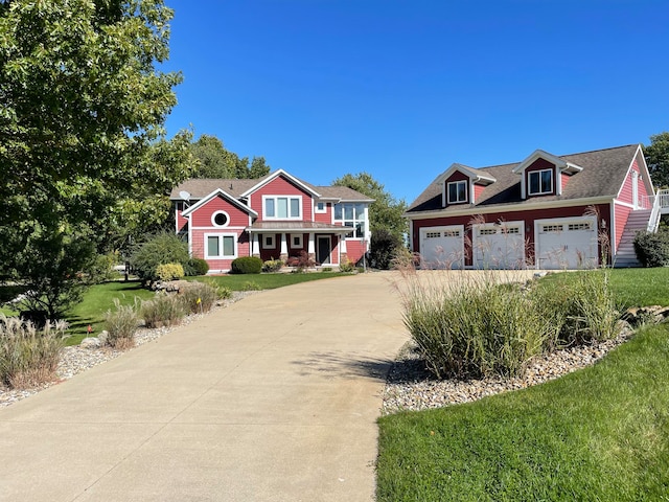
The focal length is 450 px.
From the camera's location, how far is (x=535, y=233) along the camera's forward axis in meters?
23.7

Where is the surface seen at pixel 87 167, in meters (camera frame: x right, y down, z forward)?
(-3.63, -1.22, 6.59)

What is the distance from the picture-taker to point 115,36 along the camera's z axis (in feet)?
20.1

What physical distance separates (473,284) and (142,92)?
18.3 ft

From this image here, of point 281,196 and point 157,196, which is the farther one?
point 281,196

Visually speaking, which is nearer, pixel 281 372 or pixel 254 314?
pixel 281 372

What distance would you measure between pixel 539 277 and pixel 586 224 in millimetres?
14336

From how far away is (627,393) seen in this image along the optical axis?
13.4 feet

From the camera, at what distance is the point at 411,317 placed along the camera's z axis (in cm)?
562

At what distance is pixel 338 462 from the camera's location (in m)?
3.61

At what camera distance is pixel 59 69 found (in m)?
5.50

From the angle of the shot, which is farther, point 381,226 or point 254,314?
point 381,226

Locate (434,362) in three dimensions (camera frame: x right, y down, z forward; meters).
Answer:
(1.18, 1.32, 5.33)

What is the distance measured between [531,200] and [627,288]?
1666 centimetres

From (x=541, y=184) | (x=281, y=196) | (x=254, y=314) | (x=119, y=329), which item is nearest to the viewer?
(x=119, y=329)

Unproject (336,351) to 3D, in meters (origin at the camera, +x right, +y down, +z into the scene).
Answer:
(0.03, 1.62, 7.21)

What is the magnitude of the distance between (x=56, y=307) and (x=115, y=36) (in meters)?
8.02

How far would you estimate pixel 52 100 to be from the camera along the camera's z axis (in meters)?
5.59

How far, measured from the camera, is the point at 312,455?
148 inches

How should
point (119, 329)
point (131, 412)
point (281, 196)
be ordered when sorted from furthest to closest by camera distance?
point (281, 196) > point (119, 329) > point (131, 412)

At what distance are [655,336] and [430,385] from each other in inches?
109

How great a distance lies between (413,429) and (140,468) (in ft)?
7.48

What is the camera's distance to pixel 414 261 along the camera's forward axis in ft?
20.5
